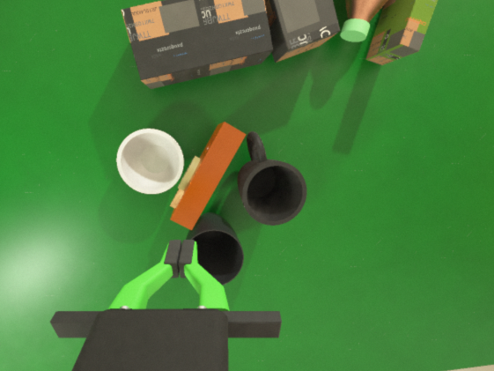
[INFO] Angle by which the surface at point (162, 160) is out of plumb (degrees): 90
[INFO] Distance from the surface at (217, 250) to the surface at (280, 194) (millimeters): 118
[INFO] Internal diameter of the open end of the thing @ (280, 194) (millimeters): 63
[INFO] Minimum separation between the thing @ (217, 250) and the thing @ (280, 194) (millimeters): 28
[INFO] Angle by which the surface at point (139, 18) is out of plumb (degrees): 90
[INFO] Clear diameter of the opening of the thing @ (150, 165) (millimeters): 71
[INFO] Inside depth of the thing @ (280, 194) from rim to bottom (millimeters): 86
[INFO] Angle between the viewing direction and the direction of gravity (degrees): 15
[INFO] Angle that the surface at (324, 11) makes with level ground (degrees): 0
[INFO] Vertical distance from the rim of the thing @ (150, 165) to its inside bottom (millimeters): 36
